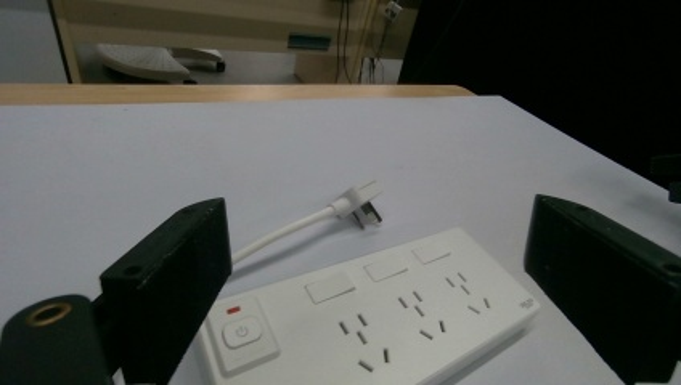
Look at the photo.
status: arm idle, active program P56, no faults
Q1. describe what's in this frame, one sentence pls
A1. A white power strip and its plug lie on a white-covered table between two black gripper fingers, with some furniture and cables in the background.

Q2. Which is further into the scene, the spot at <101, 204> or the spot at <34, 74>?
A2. spot at <34, 74>

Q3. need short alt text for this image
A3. Gripper over a white power strip

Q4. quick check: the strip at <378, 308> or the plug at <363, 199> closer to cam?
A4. strip

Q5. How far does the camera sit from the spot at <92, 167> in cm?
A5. 27.8

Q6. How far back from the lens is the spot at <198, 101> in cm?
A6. 44.2

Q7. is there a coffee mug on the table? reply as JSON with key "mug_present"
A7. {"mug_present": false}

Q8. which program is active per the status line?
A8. P56

